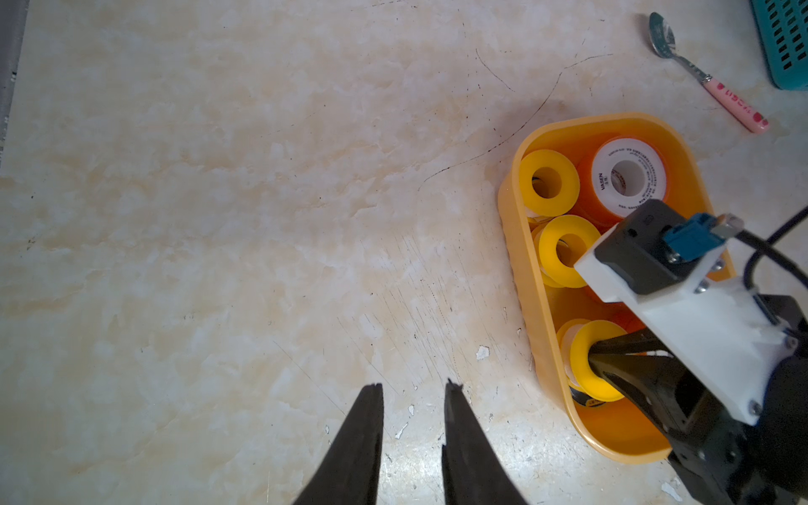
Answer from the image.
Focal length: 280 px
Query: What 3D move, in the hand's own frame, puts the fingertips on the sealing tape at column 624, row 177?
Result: Right 7.8 inches / up 0.9 inches / forward 7.5 inches.
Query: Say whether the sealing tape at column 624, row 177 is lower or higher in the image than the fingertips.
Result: Higher.
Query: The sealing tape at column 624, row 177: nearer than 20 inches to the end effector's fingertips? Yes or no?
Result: Yes.
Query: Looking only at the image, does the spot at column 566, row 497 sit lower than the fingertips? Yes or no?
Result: Yes.
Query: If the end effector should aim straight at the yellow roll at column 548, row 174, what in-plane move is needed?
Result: Right 5.0 inches / up 1.0 inches.
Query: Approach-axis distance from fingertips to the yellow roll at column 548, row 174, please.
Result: About 7.5 inches.
